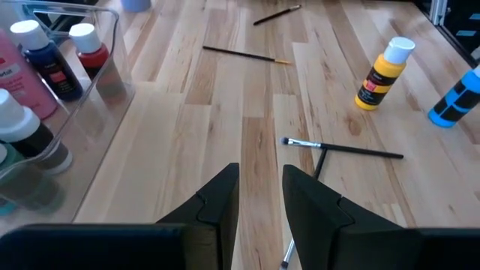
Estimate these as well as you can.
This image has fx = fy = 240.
How wide does the hand have to open to take the white cap @ (399,49) (m)?
Answer:
0.025
Measure the width of the blue bottle @ (43,55) from the image. Report lengths in m.
Answer:
0.033
Give me a length estimate for the small yellow bottle @ (388,66). Report lengths in m.
Answer:
0.101
